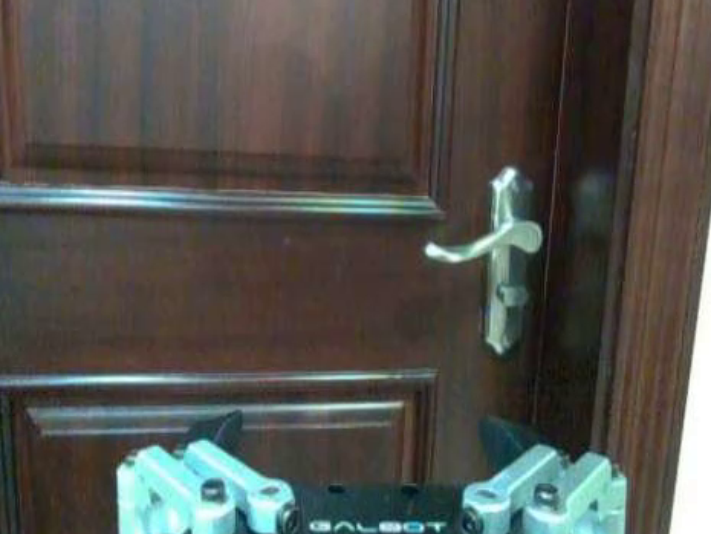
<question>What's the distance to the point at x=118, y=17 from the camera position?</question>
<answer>45.2 cm</answer>
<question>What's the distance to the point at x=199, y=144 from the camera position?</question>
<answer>48.0 cm</answer>
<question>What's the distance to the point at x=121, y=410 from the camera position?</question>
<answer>50.2 cm</answer>
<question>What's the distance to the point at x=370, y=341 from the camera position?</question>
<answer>53.2 cm</answer>
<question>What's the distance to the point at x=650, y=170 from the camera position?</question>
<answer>43.4 cm</answer>
